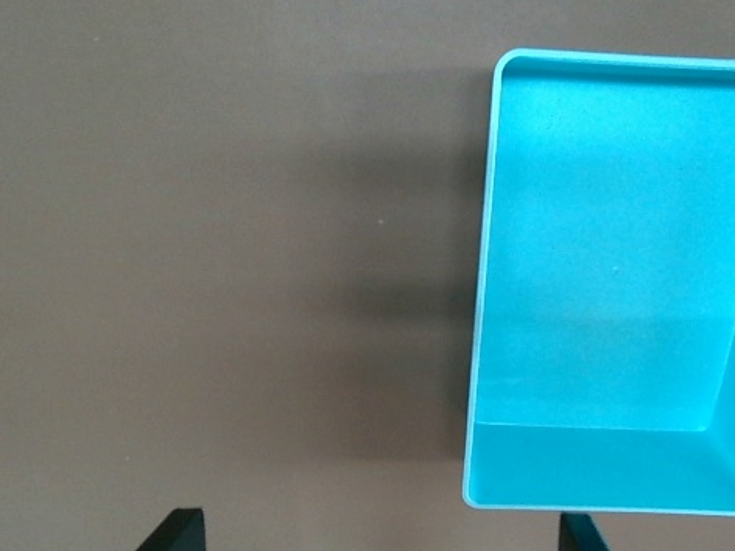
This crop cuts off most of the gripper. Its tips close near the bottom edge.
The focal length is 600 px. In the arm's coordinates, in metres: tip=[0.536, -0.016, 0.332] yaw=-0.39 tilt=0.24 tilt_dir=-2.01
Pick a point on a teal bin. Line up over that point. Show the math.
Teal bin: pixel (681, 204)
Going straight down, the gripper lands at: (413, 237)
Offset right in the picture ≈ 0.209 m
Offset up in the picture ≈ 0.024 m
Picture right, in the arm's axes = (cos(yaw), sin(yaw)) = (cos(-0.39), sin(-0.39)) = (0.925, -0.380)
Picture up, in the arm's axes = (-sin(yaw), cos(yaw)) = (0.380, 0.925)
Move = offset right × picture right + offset up × picture up = 0.209 × (0.925, -0.380) + 0.024 × (0.380, 0.925) = (0.202, -0.057) m
Goal = tip + move = (0.536, -0.016) + (0.202, -0.057) = (0.738, -0.073) m
Distance to move = √(0.202² + (-0.057)²) = 0.210 m
Lined up to begin with (within 0.02 m)? 0.210 ≥ 0.02, so no
